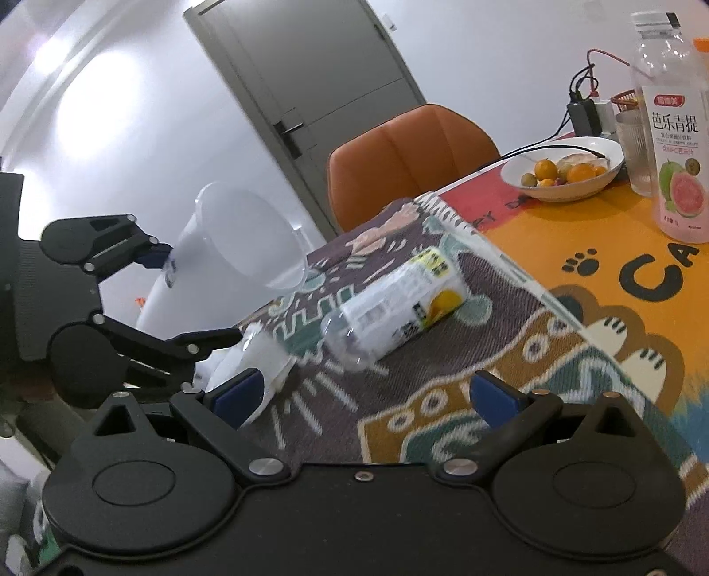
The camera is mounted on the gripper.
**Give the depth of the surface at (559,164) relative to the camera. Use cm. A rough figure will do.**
39

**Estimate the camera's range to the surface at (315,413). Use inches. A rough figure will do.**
11

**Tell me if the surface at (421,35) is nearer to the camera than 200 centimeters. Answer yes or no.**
yes

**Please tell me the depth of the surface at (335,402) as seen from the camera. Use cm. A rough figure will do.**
29

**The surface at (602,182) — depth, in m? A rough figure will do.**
0.31

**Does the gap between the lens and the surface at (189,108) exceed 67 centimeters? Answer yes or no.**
yes

